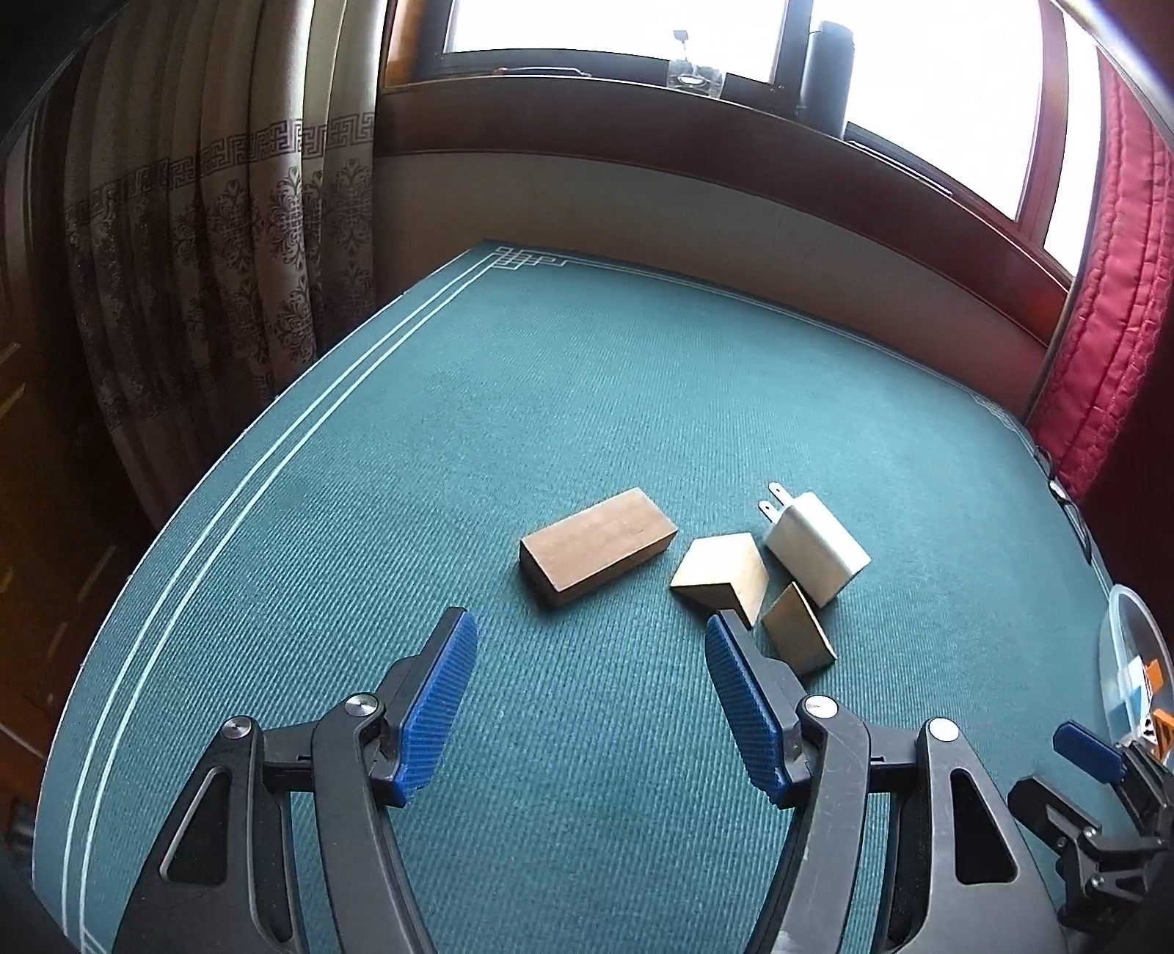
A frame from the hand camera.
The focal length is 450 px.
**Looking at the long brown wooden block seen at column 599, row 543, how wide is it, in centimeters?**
~3.0 cm

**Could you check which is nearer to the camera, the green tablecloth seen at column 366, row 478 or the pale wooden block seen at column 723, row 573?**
the pale wooden block

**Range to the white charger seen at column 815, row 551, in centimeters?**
~17.3 cm

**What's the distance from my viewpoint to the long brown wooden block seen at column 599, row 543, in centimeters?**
~17.2 cm

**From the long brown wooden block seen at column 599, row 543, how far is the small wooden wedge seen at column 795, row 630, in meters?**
~0.083 m

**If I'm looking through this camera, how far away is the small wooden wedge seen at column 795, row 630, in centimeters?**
~15.2 cm

